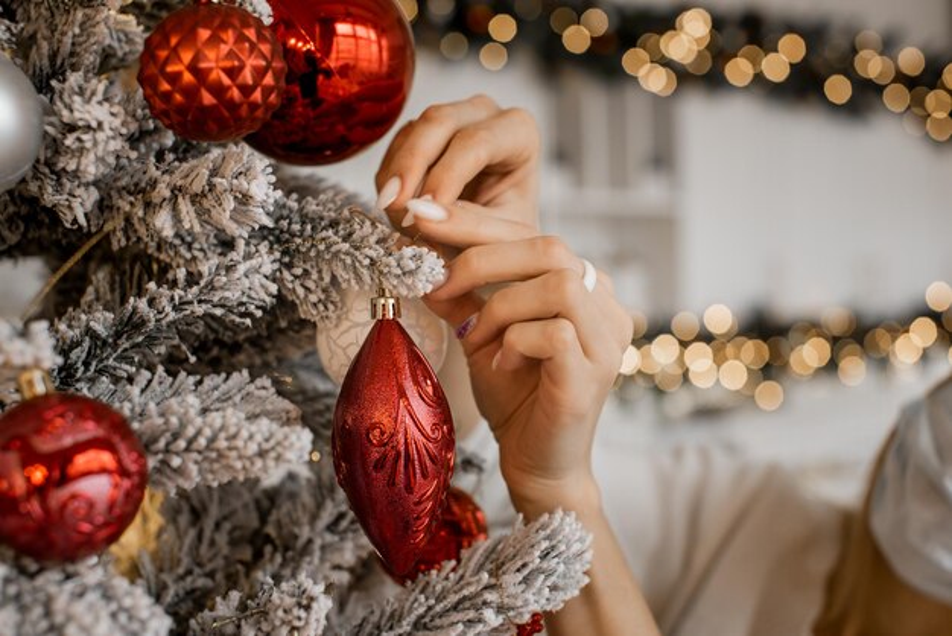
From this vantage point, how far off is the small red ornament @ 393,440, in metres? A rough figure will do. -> 0.54 m
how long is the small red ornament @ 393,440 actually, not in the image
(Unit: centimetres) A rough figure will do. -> 12 cm
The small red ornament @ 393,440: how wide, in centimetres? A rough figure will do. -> 5 cm
